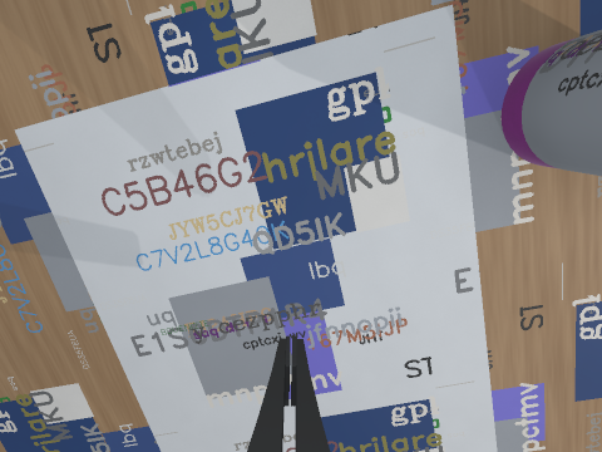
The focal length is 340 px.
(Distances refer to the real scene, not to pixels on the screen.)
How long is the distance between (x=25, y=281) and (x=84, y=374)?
6.6 centimetres

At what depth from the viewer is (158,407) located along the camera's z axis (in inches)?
8.15

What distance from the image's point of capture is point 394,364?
198mm

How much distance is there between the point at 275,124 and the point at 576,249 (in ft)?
0.54

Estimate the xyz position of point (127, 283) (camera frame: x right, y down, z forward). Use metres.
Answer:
(-0.096, 0.032, 0.182)

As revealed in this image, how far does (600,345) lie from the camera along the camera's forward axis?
195 millimetres

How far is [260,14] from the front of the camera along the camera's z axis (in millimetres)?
146

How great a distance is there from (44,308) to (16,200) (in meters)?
0.06

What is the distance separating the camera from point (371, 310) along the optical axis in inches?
7.40

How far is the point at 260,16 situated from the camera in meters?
0.15

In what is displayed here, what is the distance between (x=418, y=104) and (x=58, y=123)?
6.74 inches

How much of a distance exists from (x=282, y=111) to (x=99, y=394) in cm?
20.2

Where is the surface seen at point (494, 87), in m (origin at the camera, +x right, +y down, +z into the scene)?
(0.087, -0.062, 0.156)

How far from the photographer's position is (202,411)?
0.21m

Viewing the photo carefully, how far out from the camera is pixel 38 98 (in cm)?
15.5

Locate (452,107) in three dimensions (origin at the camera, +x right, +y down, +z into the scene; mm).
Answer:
(69, -54, 158)

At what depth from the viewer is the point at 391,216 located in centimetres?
17.3
